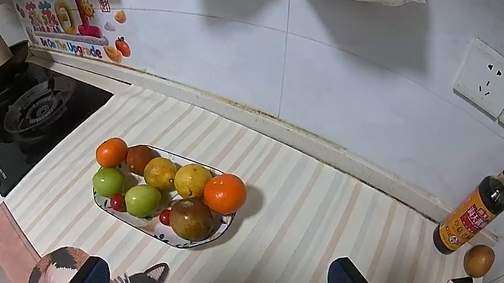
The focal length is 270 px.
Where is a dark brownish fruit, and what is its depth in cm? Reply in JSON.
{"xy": [192, 219], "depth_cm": 38.6}
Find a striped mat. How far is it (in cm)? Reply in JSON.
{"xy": [308, 280], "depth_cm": 38.5}
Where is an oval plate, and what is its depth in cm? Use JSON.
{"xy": [225, 225], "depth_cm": 42.4}
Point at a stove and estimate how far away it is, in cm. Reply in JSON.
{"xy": [43, 121], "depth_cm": 60.7}
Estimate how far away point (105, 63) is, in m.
0.731
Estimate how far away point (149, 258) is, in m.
0.421
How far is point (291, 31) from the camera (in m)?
0.364
